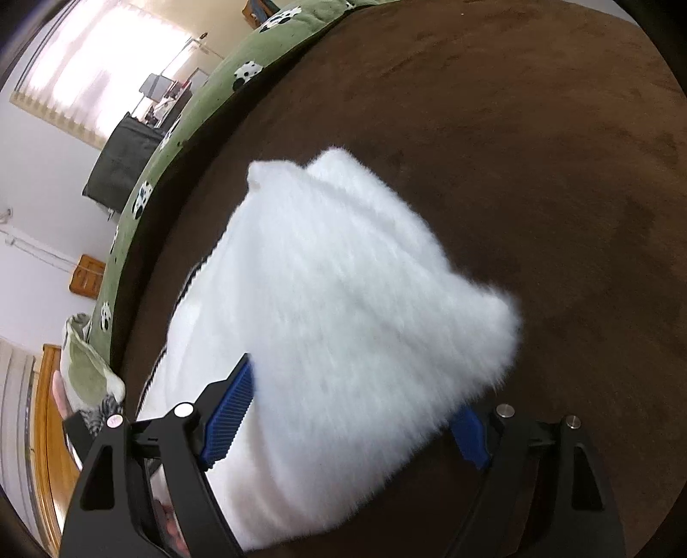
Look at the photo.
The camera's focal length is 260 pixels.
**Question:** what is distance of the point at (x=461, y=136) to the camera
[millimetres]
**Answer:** 144 millimetres

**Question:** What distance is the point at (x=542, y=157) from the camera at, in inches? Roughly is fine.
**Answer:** 4 inches

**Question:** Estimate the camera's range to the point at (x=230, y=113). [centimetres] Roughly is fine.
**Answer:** 44 centimetres

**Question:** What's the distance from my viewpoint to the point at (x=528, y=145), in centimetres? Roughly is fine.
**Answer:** 11 centimetres

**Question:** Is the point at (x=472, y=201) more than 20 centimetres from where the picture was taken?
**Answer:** No

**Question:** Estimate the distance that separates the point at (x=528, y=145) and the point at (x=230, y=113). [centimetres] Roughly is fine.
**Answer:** 56 centimetres

